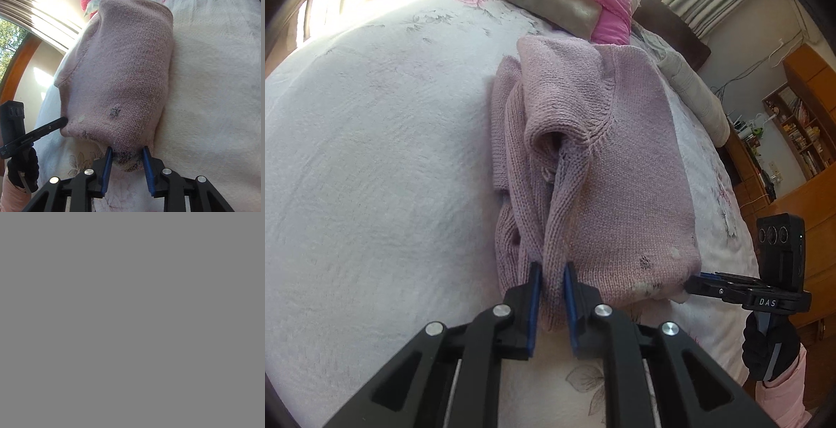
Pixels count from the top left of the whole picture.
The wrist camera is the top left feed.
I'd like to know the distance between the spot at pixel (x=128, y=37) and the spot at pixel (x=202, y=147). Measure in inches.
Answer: Approximately 6.5 inches.
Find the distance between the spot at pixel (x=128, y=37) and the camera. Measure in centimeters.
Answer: It's 13.7 centimeters away.
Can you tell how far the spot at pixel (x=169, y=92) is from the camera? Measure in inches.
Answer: Around 6.6 inches.
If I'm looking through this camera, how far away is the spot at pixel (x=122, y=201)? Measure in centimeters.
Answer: Its depth is about 13.8 centimeters.
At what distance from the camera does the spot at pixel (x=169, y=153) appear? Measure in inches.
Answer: Depth: 5.4 inches.
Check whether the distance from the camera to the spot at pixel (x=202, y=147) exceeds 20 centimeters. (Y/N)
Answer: N
